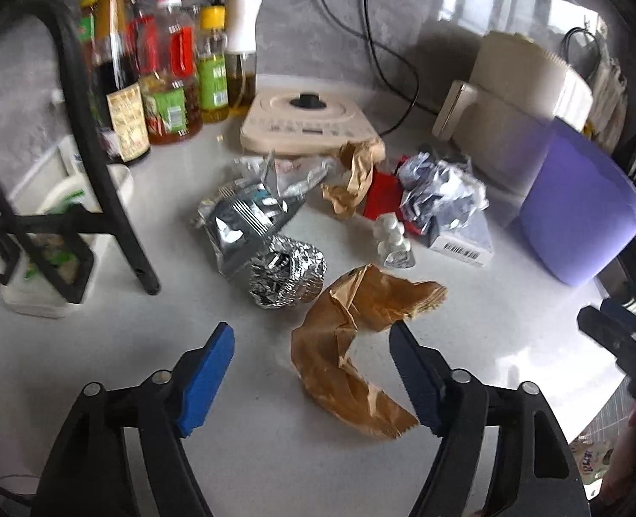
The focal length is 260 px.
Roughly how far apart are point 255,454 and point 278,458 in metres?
0.013

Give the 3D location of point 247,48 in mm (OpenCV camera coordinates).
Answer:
(-103, -316, 291)

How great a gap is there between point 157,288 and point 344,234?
0.502 feet

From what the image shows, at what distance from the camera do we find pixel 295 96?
37.4 cm

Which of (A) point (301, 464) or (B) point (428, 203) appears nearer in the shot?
(A) point (301, 464)

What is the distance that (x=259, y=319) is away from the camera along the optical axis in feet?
0.531

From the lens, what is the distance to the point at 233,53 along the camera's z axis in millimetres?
287

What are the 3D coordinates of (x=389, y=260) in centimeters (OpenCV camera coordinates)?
(5.5, 0.1, 19.8)

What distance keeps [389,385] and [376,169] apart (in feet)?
0.558

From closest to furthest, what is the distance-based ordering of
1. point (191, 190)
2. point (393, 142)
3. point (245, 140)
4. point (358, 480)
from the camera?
point (358, 480) < point (191, 190) < point (245, 140) < point (393, 142)

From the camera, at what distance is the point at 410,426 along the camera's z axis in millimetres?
120

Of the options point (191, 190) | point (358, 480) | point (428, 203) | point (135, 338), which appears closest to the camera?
point (358, 480)

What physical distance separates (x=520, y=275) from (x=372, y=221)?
0.591 feet

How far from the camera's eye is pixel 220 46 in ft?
0.854

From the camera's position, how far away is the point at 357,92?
1.353ft

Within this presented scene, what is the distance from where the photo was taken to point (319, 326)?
139mm

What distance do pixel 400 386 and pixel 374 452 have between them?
0.148 feet

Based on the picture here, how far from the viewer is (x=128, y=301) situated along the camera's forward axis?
0.151 meters

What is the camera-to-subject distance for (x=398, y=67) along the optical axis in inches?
15.01

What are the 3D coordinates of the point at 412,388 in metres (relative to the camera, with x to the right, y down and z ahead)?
(0.035, 0.047, 0.083)

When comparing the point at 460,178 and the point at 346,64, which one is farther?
the point at 346,64

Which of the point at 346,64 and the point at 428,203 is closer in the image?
the point at 428,203

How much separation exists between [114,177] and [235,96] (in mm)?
232
